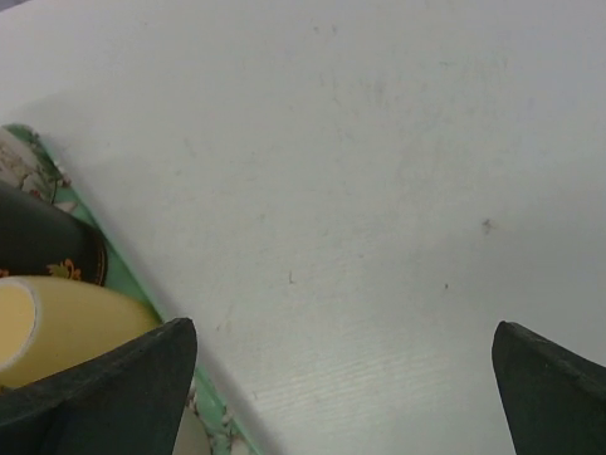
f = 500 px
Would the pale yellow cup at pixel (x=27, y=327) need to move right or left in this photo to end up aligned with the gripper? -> right
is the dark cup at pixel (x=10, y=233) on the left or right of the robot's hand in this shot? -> left
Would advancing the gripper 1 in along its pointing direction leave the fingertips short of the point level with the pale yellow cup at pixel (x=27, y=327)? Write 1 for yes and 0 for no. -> 1
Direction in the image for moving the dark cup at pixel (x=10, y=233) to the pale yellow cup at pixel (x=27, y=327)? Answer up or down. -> down
